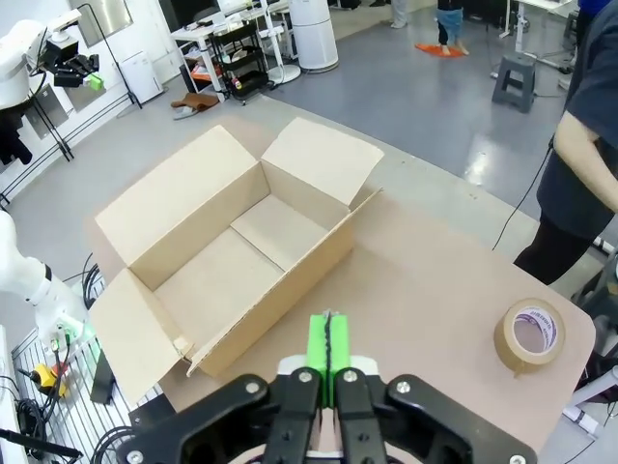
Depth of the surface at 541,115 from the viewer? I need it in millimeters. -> The depth is 2184 mm.
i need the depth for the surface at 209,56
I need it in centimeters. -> 266.9 cm.
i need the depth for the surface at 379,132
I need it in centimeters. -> About 231.5 cm from the camera.
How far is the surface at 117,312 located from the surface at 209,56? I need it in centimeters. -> Approximately 281.9 cm.
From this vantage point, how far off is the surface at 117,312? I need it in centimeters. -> The surface at 117,312 sits about 52.8 cm away.
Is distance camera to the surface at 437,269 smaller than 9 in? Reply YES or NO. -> NO
